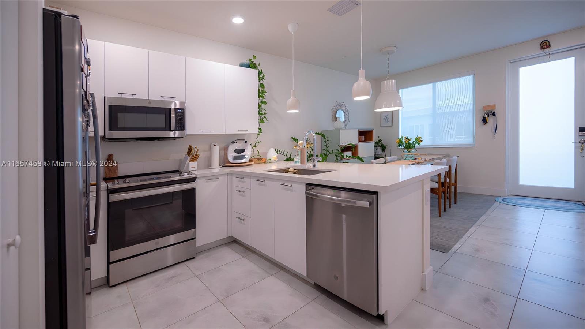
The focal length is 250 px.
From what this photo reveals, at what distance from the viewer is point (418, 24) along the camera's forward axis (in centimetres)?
338

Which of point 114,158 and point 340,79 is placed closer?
point 114,158

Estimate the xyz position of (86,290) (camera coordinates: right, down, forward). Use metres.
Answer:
(-1.29, 0.79, 1.57)

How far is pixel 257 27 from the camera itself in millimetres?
3248

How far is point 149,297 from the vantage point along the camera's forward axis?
6.54 feet

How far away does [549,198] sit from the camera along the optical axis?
4465 mm

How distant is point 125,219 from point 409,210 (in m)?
2.36

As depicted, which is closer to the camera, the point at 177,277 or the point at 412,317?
the point at 412,317

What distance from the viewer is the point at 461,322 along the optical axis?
1604 millimetres

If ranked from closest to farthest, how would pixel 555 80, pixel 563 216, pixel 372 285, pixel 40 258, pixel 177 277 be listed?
pixel 40 258, pixel 372 285, pixel 177 277, pixel 563 216, pixel 555 80

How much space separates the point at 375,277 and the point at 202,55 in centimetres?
347

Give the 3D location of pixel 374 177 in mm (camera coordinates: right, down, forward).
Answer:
(595, 93, 1820)

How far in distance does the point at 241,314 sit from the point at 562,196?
5.69 m

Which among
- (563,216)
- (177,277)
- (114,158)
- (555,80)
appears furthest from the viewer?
(555,80)

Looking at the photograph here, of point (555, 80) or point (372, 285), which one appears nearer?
point (372, 285)

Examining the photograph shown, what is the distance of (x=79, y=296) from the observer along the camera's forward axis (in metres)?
1.11

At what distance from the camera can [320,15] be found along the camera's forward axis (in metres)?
3.00

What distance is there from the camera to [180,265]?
2.52 meters

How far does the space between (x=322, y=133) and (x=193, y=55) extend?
284cm

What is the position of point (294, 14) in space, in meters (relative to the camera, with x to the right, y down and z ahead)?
(0.02, -1.77, 2.95)

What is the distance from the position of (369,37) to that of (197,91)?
103 inches

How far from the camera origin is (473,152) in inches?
204

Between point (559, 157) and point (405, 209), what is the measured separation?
15.1ft
